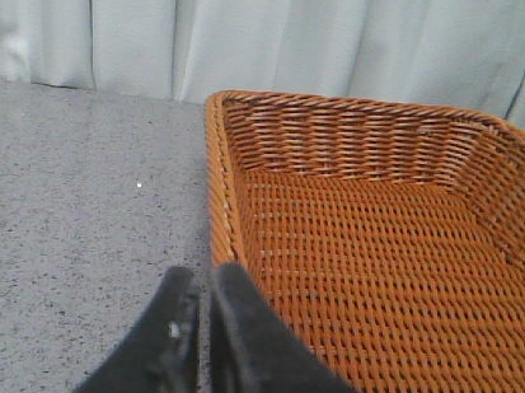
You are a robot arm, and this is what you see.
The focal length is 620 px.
The lateral offset of the brown wicker basket at (420, 241) from the gripper fingertips is 150 millimetres right.
The approach-axis offset between the TCP and the brown wicker basket at (420, 241) is 280 millimetres.
